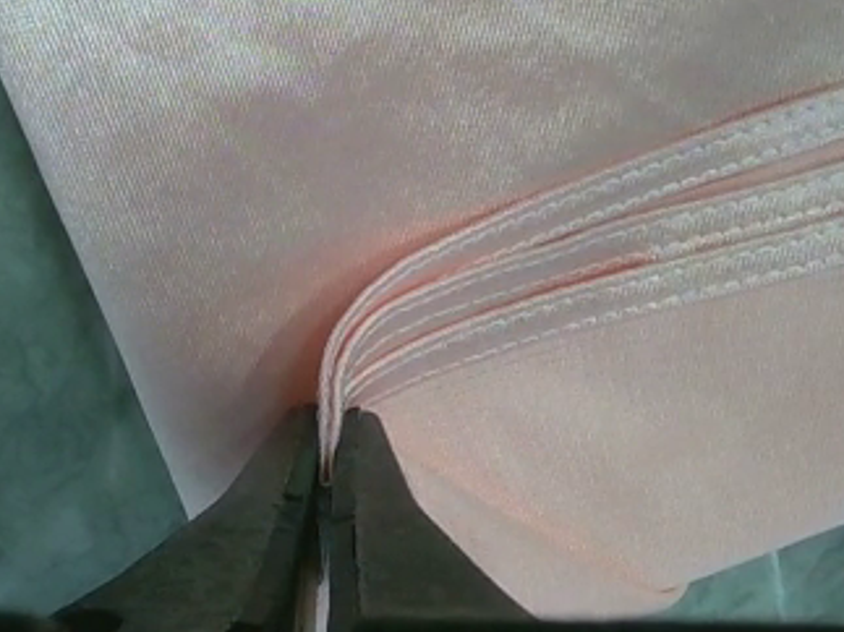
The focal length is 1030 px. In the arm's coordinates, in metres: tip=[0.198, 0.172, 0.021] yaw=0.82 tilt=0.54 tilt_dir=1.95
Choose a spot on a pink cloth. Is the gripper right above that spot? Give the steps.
Pink cloth: at (633, 84)
Where the gripper would land: (315, 396)
Offset right in the picture ≈ 0.048 m
Offset up in the picture ≈ 0.046 m
Picture right, in the arm's axes = (cos(yaw), sin(yaw)) = (cos(0.82), sin(0.82)) = (0.682, 0.731)
Picture up, in the arm's axes = (-sin(yaw), cos(yaw)) = (-0.731, 0.682)
Move = offset right * picture right + offset up * picture up = 0.048 * (0.682, 0.731) + 0.046 * (-0.731, 0.682) = (-0.001, 0.066) m
New position = tip + move = (0.198, 0.172) + (-0.001, 0.066) = (0.197, 0.238) m
Length of the move = sqrt((-0.001)^2 + 0.066^2) = 0.066 m
Lined up (within 0.02 m)? 0.066 >= 0.02, so no
